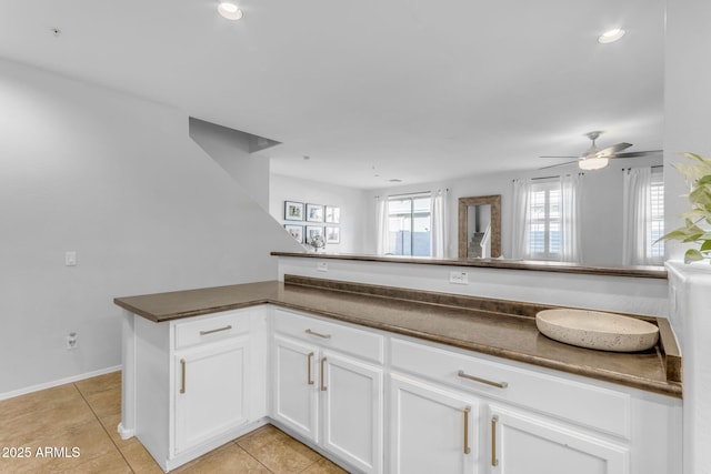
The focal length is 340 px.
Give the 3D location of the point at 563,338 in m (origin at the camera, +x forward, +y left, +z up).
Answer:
(1.22, -0.76, -0.37)

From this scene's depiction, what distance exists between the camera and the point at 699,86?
4.17 feet

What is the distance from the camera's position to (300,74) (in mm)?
2789

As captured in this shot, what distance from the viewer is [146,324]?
1880mm

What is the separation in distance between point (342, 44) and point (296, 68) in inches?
20.2

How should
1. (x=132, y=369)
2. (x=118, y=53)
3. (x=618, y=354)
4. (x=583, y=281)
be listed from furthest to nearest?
1. (x=118, y=53)
2. (x=132, y=369)
3. (x=583, y=281)
4. (x=618, y=354)

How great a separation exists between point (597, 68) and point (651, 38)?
41 centimetres

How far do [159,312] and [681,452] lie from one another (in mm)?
2061

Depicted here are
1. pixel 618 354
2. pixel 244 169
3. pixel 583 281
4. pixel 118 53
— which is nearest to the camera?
pixel 618 354

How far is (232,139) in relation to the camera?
4.79 metres

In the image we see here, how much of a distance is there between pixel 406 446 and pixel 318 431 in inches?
22.2

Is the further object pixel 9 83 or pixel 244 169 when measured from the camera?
pixel 244 169

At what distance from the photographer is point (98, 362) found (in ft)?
10.0

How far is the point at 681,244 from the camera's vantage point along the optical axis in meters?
1.27

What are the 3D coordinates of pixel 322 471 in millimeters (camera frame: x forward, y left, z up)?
(1771, 173, -1239)

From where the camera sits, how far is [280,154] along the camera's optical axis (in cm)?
528

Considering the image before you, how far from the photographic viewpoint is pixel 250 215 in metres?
4.09

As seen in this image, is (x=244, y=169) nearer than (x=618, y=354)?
No

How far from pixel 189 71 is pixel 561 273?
300 cm

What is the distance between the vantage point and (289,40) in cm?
231

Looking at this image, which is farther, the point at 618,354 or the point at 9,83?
the point at 9,83

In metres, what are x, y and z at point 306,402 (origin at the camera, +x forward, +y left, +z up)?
(1.87, 0.28, -0.92)

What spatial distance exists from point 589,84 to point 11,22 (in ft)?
14.1
